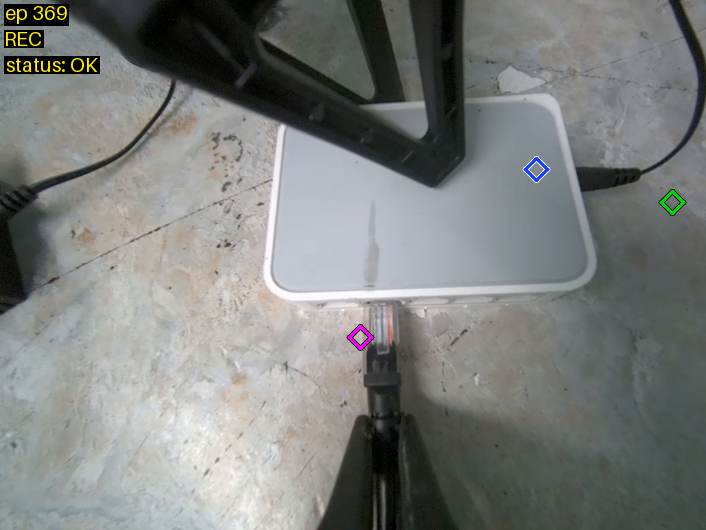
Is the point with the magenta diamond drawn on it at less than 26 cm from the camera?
yes
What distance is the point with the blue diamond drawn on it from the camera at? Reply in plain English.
Roughly 9.4 cm from the viewpoint.
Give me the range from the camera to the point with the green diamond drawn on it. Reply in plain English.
10.4 cm or so.
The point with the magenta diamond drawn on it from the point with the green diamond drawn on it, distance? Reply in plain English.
roughly 13.2 cm
